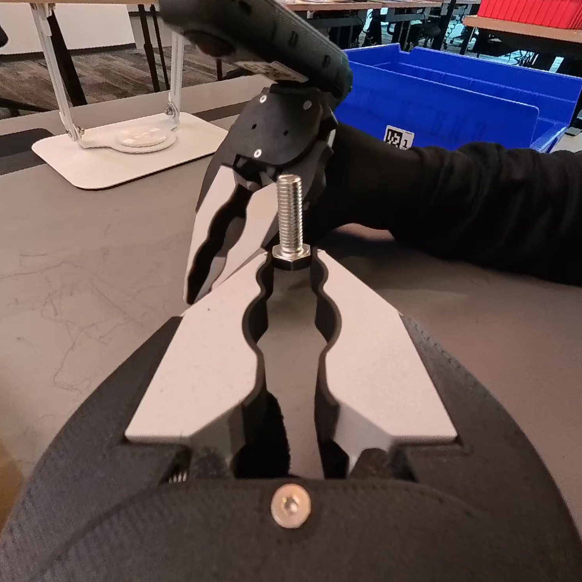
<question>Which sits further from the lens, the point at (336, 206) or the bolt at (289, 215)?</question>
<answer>point at (336, 206)</answer>
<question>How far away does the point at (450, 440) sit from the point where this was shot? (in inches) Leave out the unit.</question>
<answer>2.5</answer>
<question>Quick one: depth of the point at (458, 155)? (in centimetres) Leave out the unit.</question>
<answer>25.2</answer>
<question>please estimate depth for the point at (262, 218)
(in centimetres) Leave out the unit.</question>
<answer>19.7</answer>
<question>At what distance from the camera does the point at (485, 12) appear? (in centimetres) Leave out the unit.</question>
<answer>139.2</answer>
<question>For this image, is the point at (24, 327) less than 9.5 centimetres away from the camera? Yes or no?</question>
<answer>no</answer>
